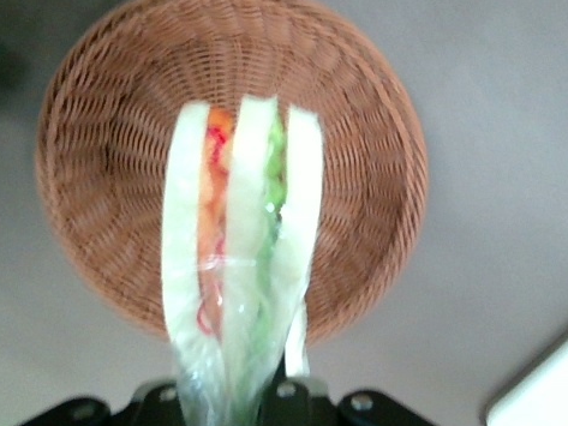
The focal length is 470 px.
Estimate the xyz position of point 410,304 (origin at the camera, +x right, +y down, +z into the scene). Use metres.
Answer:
(0.121, 0.087, 0.444)

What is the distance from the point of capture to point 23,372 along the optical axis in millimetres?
499

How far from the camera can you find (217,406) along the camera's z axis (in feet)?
0.385

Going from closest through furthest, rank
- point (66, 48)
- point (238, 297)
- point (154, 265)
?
point (238, 297) < point (66, 48) < point (154, 265)

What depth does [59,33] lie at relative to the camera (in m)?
0.371

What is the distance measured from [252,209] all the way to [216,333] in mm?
36

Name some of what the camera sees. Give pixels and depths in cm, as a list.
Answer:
- sandwich (239, 262): 13.1 cm
- empty basket (115, 130): 38.5 cm

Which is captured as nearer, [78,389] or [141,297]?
[141,297]

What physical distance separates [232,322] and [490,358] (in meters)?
0.419

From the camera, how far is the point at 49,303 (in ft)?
1.529

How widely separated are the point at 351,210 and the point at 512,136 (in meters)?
0.149

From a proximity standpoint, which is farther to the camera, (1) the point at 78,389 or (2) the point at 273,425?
(1) the point at 78,389

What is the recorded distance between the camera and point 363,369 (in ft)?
1.559

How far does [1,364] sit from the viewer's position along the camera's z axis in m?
0.497

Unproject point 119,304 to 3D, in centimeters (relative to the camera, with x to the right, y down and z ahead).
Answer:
(-13.7, 7.6, 39.8)

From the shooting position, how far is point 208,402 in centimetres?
11.8

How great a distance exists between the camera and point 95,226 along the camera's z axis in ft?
1.301

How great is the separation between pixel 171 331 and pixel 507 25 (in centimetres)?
35.0
